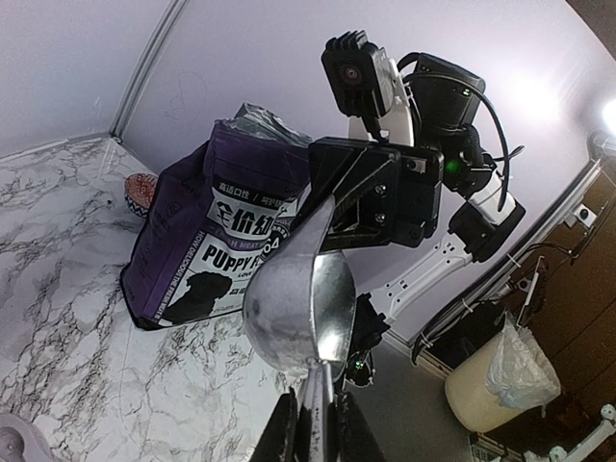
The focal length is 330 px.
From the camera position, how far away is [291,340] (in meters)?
0.107

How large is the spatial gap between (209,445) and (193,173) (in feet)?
1.122

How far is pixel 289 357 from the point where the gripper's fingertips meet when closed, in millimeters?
22

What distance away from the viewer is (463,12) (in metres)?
0.527

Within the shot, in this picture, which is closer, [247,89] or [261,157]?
[261,157]

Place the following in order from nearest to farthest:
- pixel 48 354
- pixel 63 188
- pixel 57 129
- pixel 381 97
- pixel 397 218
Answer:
pixel 381 97, pixel 397 218, pixel 48 354, pixel 63 188, pixel 57 129

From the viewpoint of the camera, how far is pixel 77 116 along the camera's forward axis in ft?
1.934

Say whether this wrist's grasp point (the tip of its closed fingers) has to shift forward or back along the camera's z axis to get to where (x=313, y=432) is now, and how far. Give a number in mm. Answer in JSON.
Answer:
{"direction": "back", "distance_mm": 23}

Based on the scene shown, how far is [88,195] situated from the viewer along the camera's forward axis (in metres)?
0.520

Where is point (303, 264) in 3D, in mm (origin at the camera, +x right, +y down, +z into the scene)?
(-4, 10, 116)

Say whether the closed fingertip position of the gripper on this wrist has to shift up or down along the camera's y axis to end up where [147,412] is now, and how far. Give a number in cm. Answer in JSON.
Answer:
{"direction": "down", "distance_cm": 16.4}

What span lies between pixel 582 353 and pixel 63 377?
4063mm

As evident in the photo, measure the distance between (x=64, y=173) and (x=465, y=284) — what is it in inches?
37.25

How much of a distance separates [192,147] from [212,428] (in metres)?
0.642

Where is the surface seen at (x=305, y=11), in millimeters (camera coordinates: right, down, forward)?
(-19, -491, 589)

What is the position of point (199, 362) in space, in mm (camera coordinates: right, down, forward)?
(-169, 184, 434)

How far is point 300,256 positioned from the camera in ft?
0.392

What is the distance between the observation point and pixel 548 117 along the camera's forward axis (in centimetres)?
56.7

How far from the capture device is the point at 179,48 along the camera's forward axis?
663mm

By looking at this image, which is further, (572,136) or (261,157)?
(572,136)

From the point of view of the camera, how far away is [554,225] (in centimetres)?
62.5

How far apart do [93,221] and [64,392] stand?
31.8cm

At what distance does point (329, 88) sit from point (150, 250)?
491mm

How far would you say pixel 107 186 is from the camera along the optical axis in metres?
0.575

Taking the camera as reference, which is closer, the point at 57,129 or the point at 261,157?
the point at 261,157

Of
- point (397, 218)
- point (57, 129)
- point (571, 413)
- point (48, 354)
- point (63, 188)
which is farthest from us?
point (571, 413)

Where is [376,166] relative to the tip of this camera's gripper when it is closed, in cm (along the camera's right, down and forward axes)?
(3.7, -9.7, 10.1)
